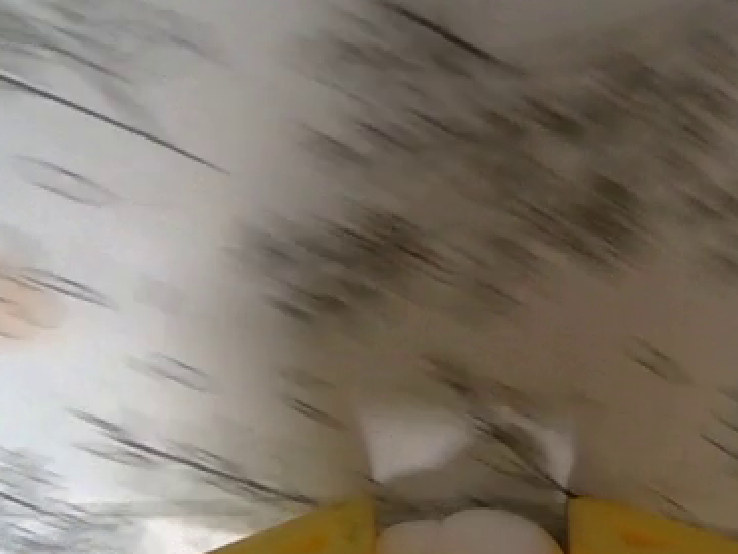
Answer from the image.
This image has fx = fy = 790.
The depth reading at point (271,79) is 3 inches.
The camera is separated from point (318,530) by 3 inches.
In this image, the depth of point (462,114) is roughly 3 inches.
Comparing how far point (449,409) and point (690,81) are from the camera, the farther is point (449,409).
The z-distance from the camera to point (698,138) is 3 inches.
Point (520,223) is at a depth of 3 inches.
